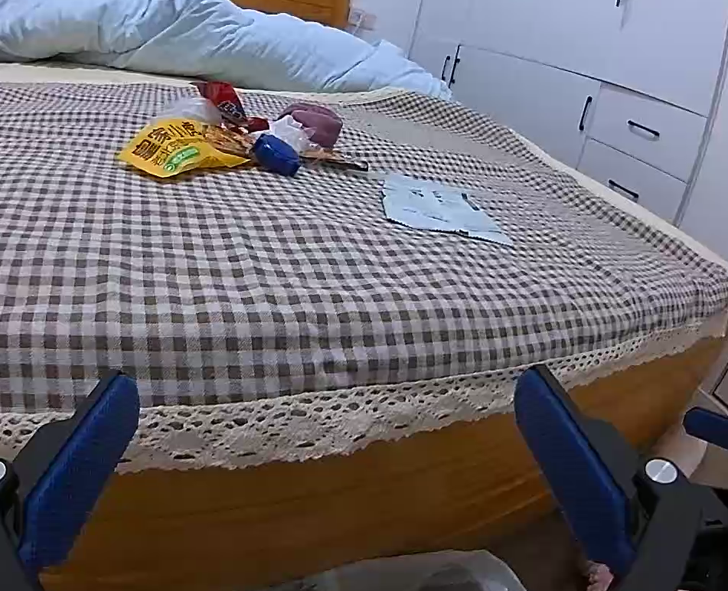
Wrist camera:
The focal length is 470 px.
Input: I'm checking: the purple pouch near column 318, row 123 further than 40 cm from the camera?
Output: Yes
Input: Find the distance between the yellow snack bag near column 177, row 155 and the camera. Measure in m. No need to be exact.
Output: 0.35 m
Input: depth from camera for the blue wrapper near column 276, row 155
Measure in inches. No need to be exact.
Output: 17 in
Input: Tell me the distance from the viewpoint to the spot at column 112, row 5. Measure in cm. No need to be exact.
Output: 89 cm
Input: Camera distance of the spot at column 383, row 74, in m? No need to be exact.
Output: 1.06 m
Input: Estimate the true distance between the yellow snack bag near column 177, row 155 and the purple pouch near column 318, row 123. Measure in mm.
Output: 236 mm
